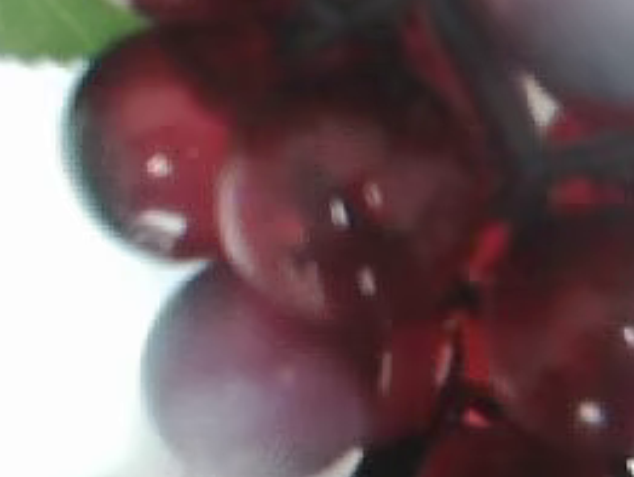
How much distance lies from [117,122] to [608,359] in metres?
0.047

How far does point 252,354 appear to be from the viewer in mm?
106

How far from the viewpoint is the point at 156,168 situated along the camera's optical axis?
10.6 centimetres

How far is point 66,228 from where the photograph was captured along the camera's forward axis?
0.518ft

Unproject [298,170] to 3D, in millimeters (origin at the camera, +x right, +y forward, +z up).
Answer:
(-1, 97, 5)

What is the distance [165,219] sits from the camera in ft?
0.355

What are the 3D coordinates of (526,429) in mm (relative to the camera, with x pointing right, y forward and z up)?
(18, 103, -17)

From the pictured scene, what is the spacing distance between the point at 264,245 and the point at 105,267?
2.61 inches

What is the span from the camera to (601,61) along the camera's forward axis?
8.2 centimetres

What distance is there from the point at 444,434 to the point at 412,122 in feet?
0.098

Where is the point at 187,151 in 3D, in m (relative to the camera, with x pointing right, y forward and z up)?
(-0.011, 0.105, 0.008)

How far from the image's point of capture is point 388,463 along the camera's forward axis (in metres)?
0.110

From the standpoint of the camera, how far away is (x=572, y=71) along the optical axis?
0.275 feet

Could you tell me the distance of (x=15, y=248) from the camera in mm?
160

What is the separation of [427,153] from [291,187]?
0.44 inches

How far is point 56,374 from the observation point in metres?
0.172
